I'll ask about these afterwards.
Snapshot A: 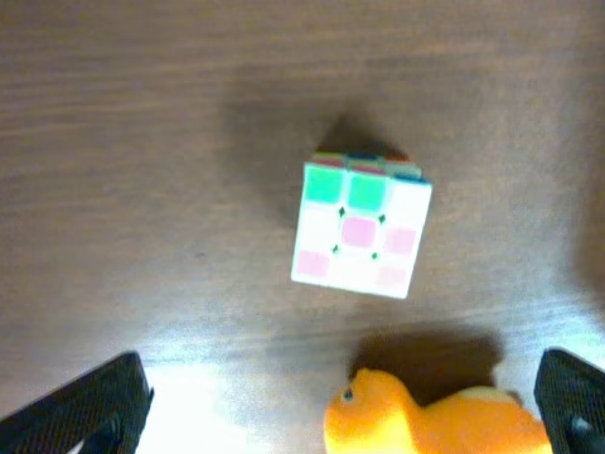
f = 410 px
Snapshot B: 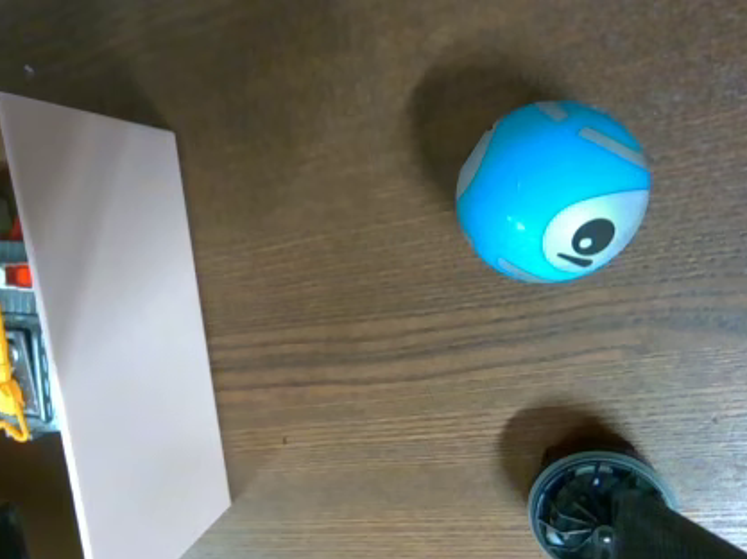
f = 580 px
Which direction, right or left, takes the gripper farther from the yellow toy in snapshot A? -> left
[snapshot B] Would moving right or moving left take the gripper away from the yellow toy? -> right
